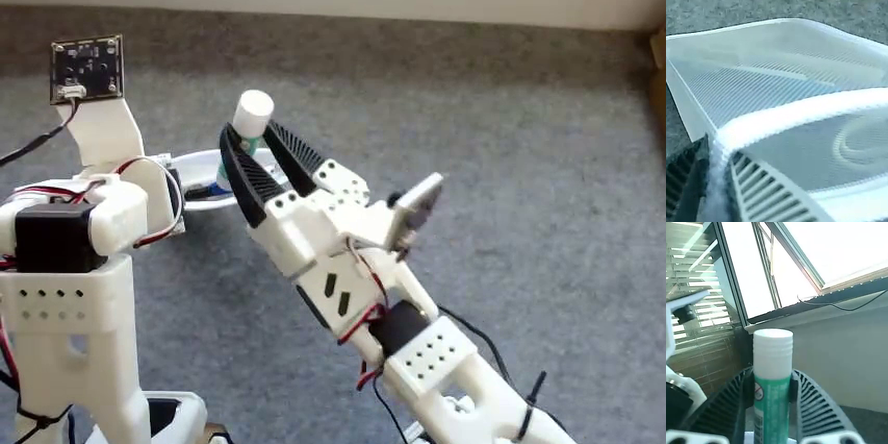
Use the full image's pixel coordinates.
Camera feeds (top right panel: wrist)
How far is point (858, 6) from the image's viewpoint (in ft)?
1.088

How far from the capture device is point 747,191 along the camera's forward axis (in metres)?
0.104

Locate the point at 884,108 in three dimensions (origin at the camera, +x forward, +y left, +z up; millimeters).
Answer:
(129, -35, 1)

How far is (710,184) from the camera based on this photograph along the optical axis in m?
0.122

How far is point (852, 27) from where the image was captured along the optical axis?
32.8 centimetres

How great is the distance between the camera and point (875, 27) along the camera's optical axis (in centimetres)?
33.1

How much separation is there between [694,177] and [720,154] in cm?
1.2

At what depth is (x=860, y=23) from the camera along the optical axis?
330mm

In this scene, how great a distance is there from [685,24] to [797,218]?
24.9 centimetres

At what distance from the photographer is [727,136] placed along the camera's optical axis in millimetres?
121

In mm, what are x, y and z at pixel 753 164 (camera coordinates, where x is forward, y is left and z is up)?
(114, 7, -16)

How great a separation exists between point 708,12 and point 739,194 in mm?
238

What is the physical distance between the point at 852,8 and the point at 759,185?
26.0 cm

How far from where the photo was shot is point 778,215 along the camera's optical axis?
0.094 m

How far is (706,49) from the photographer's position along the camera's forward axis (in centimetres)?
27.4

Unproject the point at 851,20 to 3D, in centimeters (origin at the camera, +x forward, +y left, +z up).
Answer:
(32.9, -6.3, 7.8)
